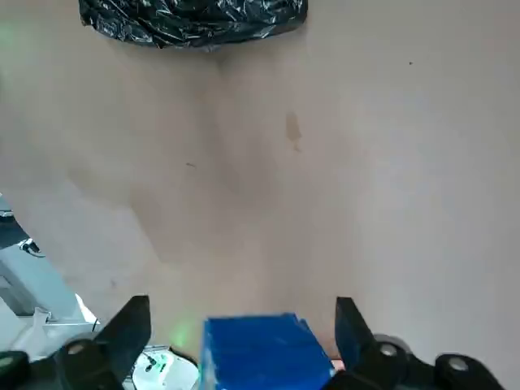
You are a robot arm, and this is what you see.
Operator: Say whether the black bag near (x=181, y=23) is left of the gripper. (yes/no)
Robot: yes
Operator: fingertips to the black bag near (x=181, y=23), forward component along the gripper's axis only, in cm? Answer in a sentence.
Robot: Looking down the gripper's axis, the fingertips are behind the black bag near (x=181, y=23) by 32.4 centimetres.
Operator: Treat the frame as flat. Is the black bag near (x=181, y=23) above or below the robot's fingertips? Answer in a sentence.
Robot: In the frame, the black bag near (x=181, y=23) is above the robot's fingertips.
